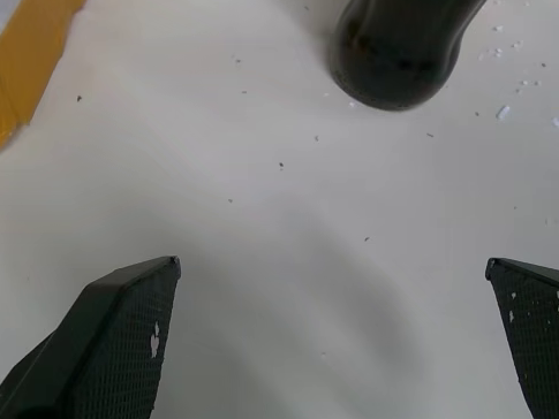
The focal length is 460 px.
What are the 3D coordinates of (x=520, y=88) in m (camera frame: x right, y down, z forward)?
(0.119, -0.060, 0.223)

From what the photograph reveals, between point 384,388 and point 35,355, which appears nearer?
point 35,355

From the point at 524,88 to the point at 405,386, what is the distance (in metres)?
0.164

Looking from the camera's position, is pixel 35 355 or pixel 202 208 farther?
pixel 202 208

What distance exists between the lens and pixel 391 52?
183 mm

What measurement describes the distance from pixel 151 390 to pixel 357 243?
0.334 ft

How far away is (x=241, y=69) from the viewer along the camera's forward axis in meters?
0.202

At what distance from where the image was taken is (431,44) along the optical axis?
177mm

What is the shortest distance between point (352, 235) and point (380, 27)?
8.2 centimetres

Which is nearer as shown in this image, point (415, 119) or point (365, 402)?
point (365, 402)

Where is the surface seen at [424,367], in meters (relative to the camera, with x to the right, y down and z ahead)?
(0.048, 0.052, 0.145)

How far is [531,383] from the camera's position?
82 millimetres

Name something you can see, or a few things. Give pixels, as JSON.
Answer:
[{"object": "cola bottle", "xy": [408, 29]}]

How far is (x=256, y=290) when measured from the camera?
15.1 cm

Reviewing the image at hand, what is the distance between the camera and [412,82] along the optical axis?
190 mm

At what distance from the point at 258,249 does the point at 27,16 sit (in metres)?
0.119

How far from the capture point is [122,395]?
0.230 feet

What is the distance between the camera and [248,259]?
15.7 cm
